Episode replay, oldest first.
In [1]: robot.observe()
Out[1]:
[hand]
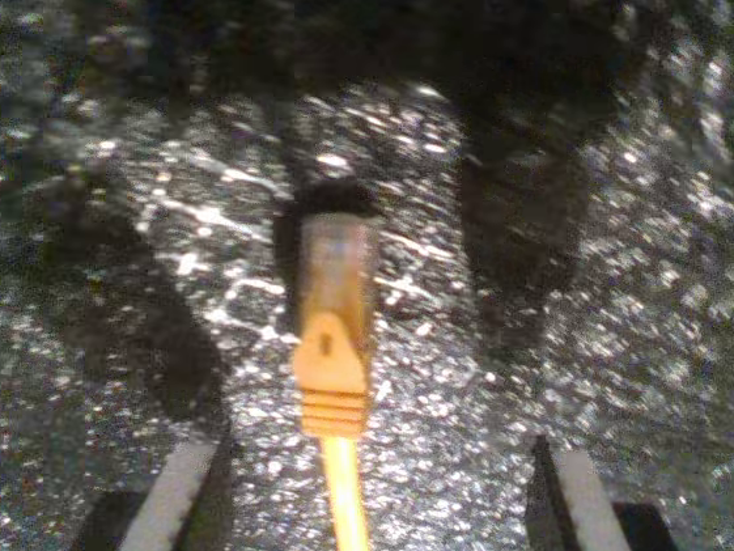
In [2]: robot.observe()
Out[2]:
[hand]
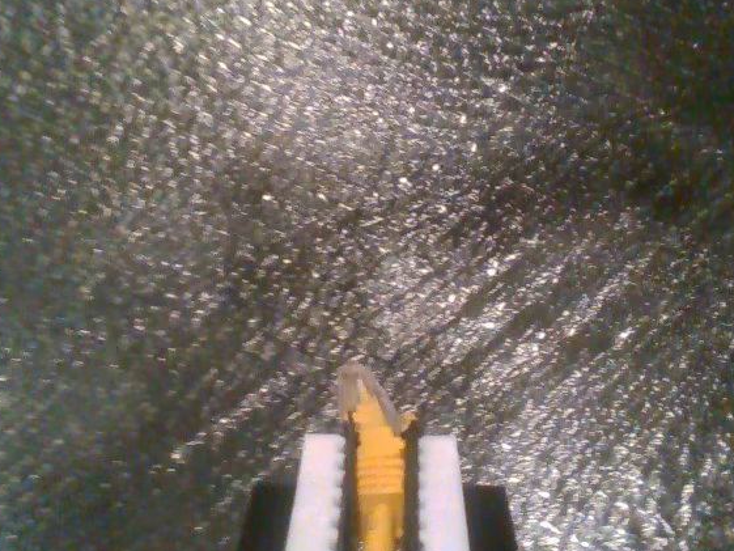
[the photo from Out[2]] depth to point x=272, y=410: 29 cm
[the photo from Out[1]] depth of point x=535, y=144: 12 cm
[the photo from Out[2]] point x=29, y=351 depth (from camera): 29 cm
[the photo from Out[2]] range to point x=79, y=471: 29 cm
